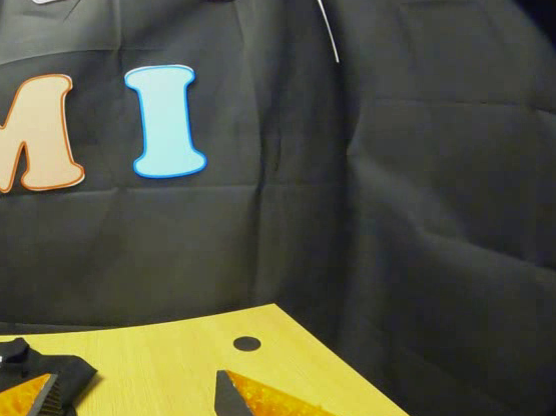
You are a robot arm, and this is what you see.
Give me the range from the camera to point (0, 265). Report lengths in inches. Approximately 21.0 inches.
Give me the range from the camera to point (117, 217). Report lengths in inches. Approximately 25.6 inches.
Give me the range from the camera to point (254, 372). Report lengths in inches. Approximately 18.7 inches.
